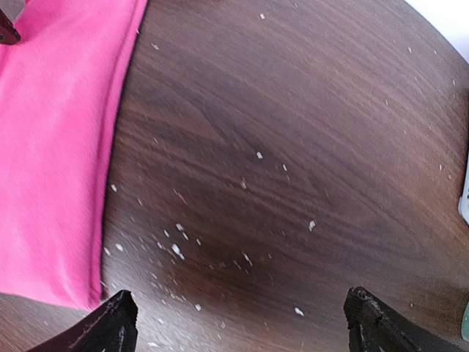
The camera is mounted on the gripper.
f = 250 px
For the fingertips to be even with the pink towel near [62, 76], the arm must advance 109 millimetres.
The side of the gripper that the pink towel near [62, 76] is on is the left.
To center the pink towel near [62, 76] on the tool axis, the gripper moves 143 millimetres left and 97 millimetres up.
